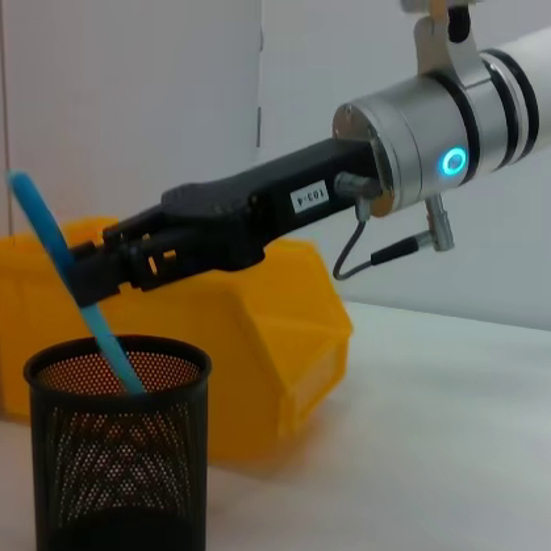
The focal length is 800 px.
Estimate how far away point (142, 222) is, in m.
0.352
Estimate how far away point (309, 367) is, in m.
0.505
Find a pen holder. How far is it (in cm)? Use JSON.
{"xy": [117, 488], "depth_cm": 34.3}
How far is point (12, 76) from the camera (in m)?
0.525
